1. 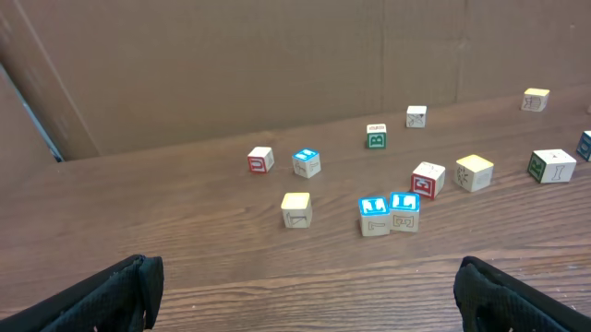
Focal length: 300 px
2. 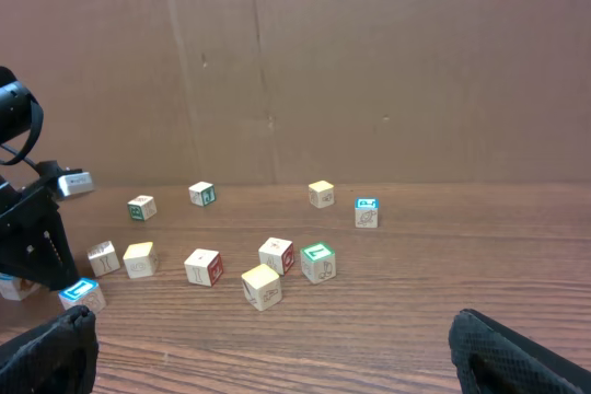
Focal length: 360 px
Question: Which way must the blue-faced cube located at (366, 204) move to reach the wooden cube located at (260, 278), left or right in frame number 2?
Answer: Left

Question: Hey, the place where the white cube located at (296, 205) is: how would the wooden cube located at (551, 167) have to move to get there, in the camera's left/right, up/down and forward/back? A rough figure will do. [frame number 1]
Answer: 12 inches left, 2 inches down and 0 inches back

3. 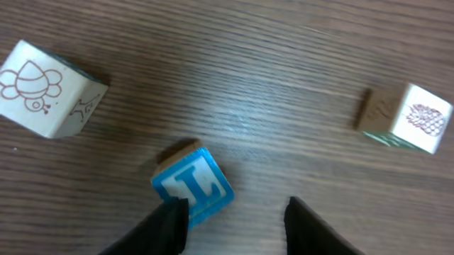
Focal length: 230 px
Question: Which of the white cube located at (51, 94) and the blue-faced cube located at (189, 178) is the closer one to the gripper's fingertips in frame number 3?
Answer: The blue-faced cube

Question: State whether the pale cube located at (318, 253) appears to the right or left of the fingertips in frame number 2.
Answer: Right

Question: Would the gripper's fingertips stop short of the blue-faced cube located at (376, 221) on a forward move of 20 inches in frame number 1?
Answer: No

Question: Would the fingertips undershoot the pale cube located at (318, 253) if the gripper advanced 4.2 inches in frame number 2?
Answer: Yes

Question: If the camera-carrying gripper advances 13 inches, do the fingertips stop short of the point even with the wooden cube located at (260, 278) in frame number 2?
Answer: No

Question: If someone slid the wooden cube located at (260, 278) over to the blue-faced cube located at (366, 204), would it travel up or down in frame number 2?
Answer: Up

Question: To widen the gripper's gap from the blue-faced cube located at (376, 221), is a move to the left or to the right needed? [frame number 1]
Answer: Left

